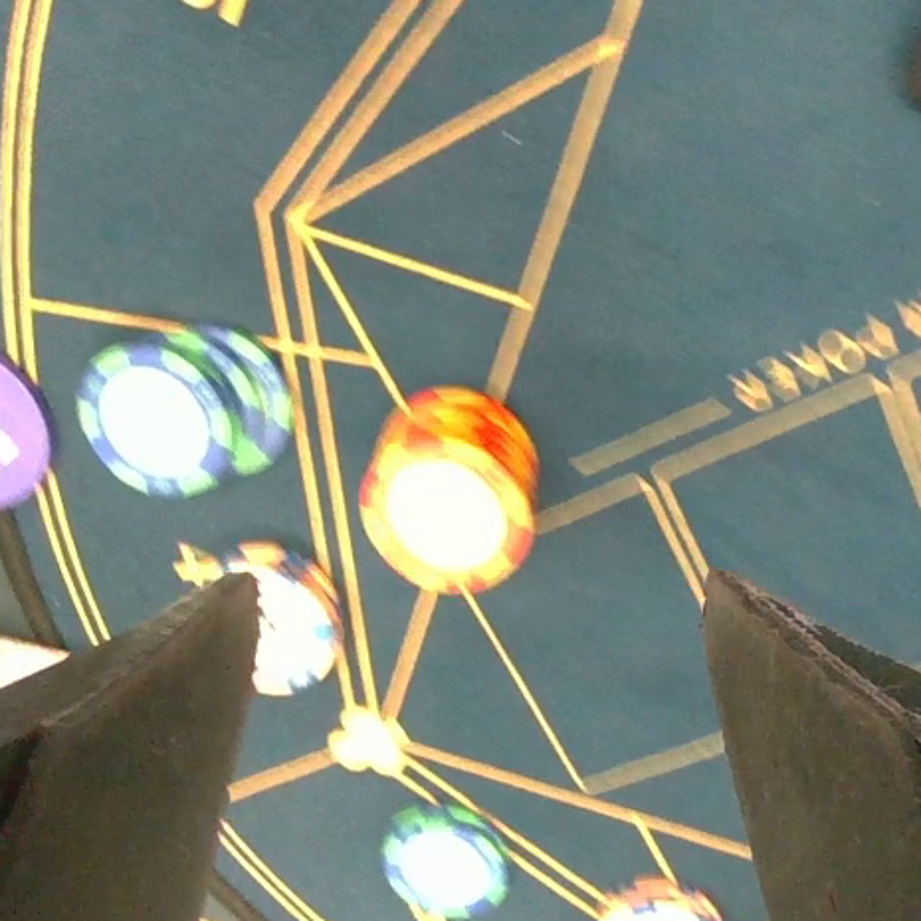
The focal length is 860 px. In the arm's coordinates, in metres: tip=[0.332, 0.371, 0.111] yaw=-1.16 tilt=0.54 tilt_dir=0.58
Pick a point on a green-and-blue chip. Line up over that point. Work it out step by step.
Green-and-blue chip: pixel (157, 420)
Spot straight below the gripper: (501, 521)
Offset right in the picture ~ -0.089 m
Offset up in the picture ~ 0.020 m
Picture right, in the arm's axes = (cos(yaw), sin(yaw)) = (cos(-1.16), sin(-1.16)) = (0.399, -0.917)
Picture up, in the arm's axes = (-sin(yaw), cos(yaw)) = (0.917, 0.399)
Move = offset right * picture right + offset up * picture up = -0.089 * (0.399, -0.917) + 0.020 * (0.917, 0.399) = (-0.017, 0.090) m
Goal = tip + move = (0.332, 0.371) + (-0.017, 0.090) = (0.315, 0.461) m
Distance to move = sqrt((-0.017)**2 + 0.090**2) = 0.092 m
Lined up to begin with (within 0.02 m)? 0.092 >= 0.02, so no
